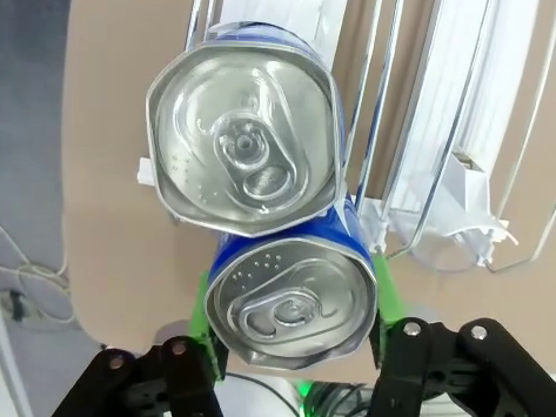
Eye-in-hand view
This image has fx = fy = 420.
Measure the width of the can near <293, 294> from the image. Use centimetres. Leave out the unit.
5.0
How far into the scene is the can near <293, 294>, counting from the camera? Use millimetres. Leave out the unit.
116
